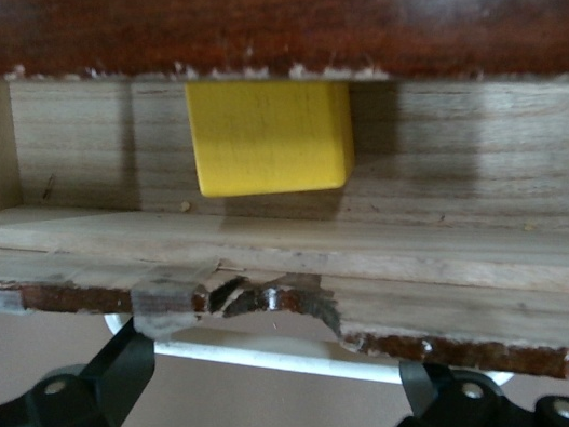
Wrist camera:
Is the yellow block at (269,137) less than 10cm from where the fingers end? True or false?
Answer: true
